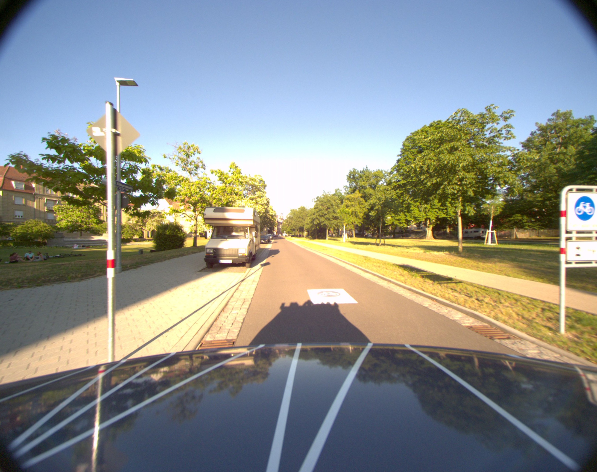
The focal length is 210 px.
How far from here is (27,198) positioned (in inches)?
2455

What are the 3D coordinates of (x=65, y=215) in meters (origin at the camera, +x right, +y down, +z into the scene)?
(-66.11, -6.52, 59.08)

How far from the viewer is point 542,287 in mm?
6252

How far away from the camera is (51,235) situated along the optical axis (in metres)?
40.7

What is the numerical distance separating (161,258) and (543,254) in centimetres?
2569

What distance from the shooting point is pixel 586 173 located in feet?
66.9

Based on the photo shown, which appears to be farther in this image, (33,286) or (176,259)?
(176,259)

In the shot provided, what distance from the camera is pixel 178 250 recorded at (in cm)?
1727

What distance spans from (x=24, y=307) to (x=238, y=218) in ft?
20.3

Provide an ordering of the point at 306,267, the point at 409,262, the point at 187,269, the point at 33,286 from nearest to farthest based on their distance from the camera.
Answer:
the point at 33,286 → the point at 187,269 → the point at 306,267 → the point at 409,262

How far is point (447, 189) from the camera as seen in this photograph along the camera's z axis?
33.5 feet

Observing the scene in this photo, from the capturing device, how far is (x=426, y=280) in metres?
7.89

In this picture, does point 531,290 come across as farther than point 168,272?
No

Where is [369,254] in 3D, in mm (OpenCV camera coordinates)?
(5754, 1349, 17306)

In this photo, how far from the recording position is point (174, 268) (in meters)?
9.65

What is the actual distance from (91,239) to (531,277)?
240 ft

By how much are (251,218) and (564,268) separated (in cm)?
872

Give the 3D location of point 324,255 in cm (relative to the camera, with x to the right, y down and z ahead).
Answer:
(212, 145, 1821)

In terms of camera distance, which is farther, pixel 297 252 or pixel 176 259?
pixel 297 252

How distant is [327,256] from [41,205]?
316 feet

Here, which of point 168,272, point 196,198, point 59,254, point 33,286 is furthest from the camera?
point 59,254

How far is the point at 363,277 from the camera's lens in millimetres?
8797

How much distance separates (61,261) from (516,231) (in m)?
72.6
